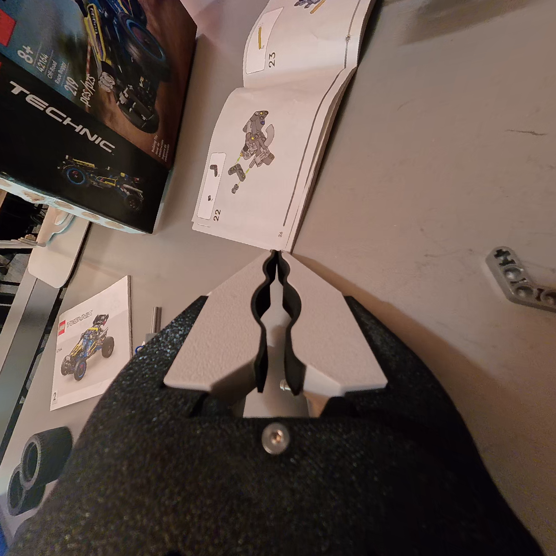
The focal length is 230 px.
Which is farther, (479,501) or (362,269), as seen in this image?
(362,269)

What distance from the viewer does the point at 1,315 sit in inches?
22.64

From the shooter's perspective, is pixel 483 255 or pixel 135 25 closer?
pixel 483 255

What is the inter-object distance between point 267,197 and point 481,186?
0.388 ft

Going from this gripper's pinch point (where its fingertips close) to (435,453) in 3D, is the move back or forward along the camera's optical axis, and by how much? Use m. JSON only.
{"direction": "back", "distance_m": 0.102}

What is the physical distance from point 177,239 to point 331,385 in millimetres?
194

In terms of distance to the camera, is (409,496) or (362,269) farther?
(362,269)

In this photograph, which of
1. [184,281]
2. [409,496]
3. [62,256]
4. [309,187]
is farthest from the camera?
[62,256]

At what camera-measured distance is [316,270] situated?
0.466 feet

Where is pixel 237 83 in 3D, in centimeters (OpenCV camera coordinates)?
(-3.8, -18.3, 22.0)

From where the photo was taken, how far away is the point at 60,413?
0.244m

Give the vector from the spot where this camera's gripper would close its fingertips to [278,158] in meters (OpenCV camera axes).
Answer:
(0.000, -0.069, 0.010)

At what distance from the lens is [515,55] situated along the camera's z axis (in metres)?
0.115

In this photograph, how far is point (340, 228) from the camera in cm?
14.0

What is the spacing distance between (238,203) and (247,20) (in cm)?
20.8

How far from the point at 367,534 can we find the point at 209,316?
0.227 ft

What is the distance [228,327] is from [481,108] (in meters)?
0.162

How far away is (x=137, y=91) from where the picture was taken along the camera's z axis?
8.18 inches

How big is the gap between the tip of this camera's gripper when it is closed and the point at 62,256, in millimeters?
339

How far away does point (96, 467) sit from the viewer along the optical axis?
0.159ft

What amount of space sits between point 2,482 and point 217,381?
423 millimetres

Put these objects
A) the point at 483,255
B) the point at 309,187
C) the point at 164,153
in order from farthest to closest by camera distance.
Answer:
the point at 164,153
the point at 309,187
the point at 483,255

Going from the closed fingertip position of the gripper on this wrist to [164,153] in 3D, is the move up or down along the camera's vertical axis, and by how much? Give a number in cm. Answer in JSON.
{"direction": "up", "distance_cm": 10.9}

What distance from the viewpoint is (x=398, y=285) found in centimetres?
11.9

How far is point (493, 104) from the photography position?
4.53 inches

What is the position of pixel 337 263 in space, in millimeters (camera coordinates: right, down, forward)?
(35, -8, 137)

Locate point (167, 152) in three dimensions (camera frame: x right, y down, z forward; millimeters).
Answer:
(-111, -126, 235)
